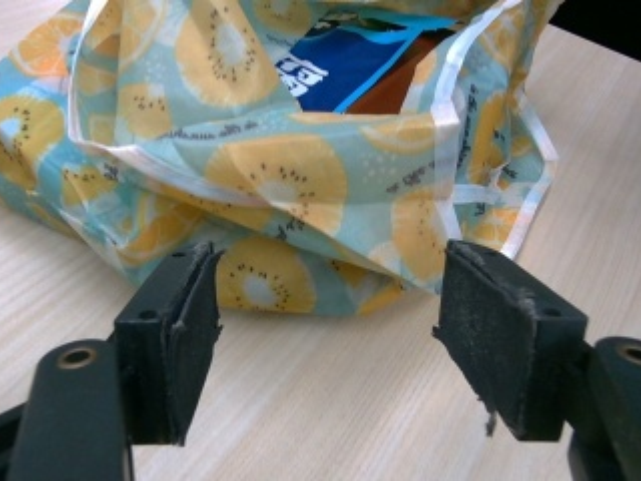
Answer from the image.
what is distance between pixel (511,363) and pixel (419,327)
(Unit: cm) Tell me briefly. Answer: Pixel (511,363) and pixel (419,327) are 13.8 cm apart.
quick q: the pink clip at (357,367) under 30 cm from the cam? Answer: I'd need a view that shows the pink clip, and this one doesn't.
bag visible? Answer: yes
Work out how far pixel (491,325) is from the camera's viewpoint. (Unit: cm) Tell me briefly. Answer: Along the camera's viewing axis, pixel (491,325) is 8.5 cm out.
